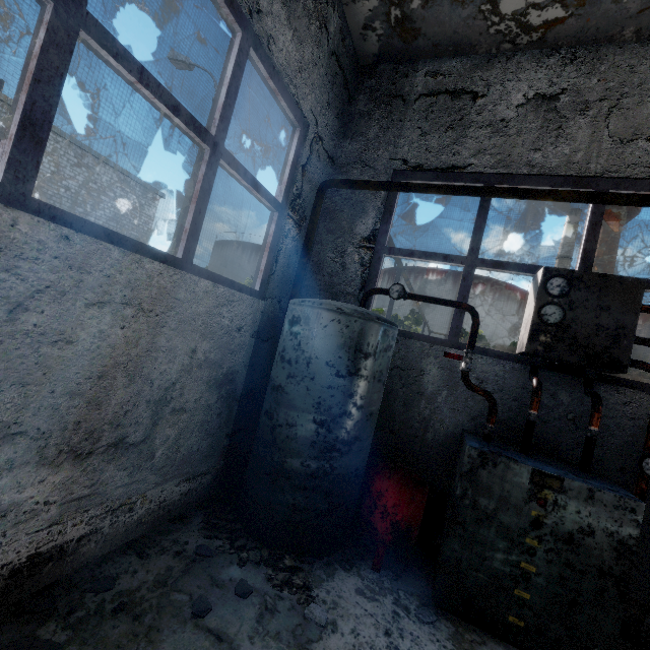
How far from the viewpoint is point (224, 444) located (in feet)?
13.8

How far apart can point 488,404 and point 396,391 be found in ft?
3.80

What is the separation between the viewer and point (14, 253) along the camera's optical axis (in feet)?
6.15

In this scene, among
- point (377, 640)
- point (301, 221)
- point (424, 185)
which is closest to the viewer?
point (377, 640)

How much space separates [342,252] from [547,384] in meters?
3.28

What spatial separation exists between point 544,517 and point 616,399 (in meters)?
1.76

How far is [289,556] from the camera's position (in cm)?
337

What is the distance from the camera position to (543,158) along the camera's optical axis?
4.29 metres

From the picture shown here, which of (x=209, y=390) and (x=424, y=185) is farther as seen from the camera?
(x=424, y=185)

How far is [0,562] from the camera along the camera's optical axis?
2.14 m

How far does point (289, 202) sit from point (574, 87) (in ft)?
13.2

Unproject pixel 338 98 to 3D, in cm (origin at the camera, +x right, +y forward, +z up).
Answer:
(21, 502, 351)

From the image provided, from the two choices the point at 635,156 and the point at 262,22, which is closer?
the point at 262,22

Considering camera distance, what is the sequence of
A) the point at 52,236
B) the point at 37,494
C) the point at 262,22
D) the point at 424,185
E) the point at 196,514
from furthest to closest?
the point at 424,185 → the point at 196,514 → the point at 262,22 → the point at 37,494 → the point at 52,236

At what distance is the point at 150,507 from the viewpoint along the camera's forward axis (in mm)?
3260

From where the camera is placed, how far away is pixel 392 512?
3.55 meters

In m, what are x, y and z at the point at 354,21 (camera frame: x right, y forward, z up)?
(0.44, 4.75, 4.43)

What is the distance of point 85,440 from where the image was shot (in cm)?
250

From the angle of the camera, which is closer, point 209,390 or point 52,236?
point 52,236

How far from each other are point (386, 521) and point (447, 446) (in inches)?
50.9

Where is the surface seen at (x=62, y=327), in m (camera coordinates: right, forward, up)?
(-1.76, 2.18, -0.02)

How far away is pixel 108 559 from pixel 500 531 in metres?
3.57

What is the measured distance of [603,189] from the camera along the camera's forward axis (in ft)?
13.3
